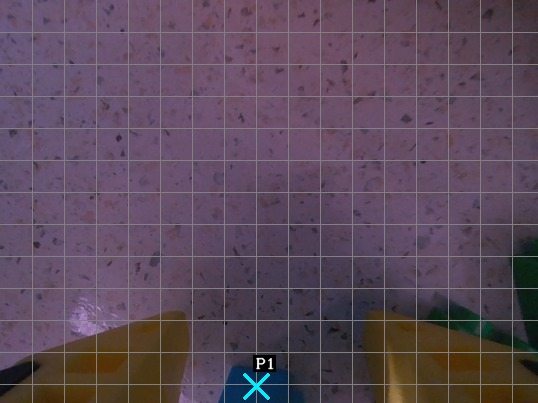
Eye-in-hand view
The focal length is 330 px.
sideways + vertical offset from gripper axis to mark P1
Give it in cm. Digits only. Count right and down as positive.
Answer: -0.5, 2.0
